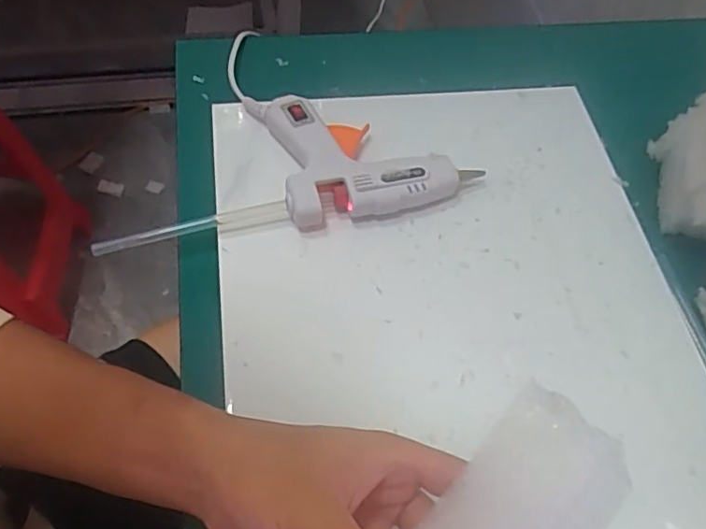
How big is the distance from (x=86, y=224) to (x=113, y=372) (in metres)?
1.01

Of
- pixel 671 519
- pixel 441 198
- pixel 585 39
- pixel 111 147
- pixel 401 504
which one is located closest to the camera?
pixel 401 504

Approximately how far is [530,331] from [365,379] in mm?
113

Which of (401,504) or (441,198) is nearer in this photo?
(401,504)

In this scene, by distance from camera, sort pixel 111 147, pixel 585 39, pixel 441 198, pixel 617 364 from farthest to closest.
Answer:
pixel 111 147, pixel 585 39, pixel 441 198, pixel 617 364

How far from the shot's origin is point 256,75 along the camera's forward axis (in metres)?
0.51

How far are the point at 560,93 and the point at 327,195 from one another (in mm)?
233

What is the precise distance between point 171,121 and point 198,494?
135.7cm

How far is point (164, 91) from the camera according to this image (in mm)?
1508

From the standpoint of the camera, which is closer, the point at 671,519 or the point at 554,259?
the point at 671,519

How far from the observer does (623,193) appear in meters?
0.45

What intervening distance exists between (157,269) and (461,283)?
39.24 inches

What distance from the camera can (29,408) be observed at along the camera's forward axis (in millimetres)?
329

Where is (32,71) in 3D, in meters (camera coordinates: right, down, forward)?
(-0.810, -0.488, 1.498)

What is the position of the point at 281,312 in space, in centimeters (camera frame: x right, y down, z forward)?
(-4.5, 3.1, 38.0)

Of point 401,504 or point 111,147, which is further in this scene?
point 111,147

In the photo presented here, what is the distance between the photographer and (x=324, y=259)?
1.314 ft

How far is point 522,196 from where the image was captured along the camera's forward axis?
0.44 meters

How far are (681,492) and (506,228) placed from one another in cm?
19.2

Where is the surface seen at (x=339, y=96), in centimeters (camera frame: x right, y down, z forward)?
(-1.1, -13.4, 47.9)

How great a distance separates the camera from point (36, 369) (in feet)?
1.12

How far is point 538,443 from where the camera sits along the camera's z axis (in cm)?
23.9

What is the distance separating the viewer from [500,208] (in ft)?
1.43
